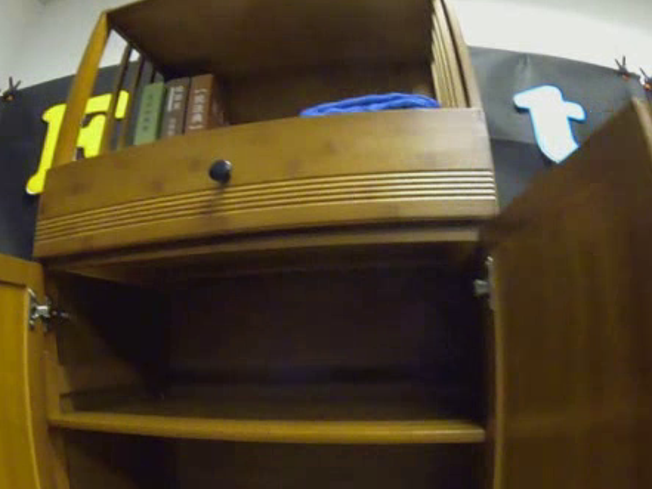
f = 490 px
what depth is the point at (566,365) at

I'd estimate 27.6 centimetres.

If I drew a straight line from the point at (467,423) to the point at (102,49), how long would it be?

It's about 92.3 centimetres.

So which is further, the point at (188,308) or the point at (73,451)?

Looks like the point at (188,308).

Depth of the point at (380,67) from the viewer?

The camera is 98.5 centimetres from the point at (380,67).

